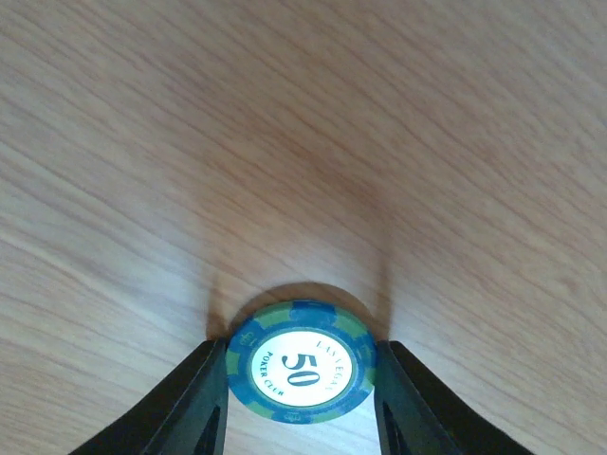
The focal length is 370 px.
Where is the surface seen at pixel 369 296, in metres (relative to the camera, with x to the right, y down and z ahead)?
(0.017, 0.016, 0.092)

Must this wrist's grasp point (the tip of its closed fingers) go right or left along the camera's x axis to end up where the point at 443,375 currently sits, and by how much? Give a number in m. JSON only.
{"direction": "right", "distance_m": 0.040}

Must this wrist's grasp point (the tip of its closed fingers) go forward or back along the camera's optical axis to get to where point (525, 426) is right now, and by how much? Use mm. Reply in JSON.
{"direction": "forward", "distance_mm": 19}

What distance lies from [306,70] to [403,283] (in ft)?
0.176

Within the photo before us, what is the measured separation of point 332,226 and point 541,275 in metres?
0.055

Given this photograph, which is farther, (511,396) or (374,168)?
(511,396)

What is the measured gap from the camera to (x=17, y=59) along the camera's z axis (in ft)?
0.220

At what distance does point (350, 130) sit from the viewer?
0.246ft

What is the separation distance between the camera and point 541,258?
8.9 centimetres

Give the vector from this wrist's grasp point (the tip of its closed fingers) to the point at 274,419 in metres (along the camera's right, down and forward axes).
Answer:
(-0.007, 0.016, 0.002)

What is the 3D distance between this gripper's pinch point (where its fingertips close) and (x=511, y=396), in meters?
0.065

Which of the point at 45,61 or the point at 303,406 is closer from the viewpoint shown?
the point at 45,61

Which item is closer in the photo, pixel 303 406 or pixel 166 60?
pixel 166 60

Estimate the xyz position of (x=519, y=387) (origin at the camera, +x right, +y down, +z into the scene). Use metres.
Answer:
(0.064, 0.046, 0.107)

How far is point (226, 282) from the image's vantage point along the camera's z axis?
0.088m

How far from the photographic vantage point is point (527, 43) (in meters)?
0.070

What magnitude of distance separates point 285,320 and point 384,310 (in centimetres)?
2.5

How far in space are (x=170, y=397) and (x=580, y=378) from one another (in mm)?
114

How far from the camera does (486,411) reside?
0.111 meters

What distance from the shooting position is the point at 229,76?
7.0 centimetres

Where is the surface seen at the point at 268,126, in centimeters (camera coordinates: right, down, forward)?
(-0.6, -2.1, 7.4)

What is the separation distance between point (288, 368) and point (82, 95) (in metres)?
0.074

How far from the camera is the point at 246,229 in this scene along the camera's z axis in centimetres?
8.3

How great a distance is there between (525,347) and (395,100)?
0.077 meters

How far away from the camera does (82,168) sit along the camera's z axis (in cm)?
7.6
